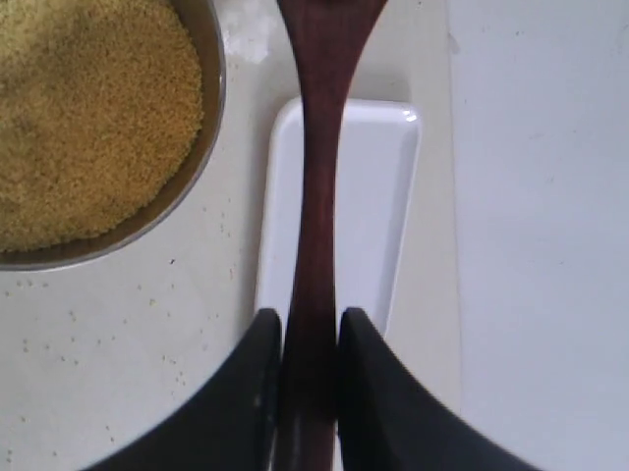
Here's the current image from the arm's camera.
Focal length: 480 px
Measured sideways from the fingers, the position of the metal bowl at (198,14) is 0.05 m left.
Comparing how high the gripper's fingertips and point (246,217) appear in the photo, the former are lower.
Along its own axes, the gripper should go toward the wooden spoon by 0.00 m right and 0.07 m up.
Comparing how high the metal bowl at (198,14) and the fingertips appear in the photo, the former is higher.
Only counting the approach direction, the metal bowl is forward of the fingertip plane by 0.12 m.
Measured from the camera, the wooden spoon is 0.11 m away.
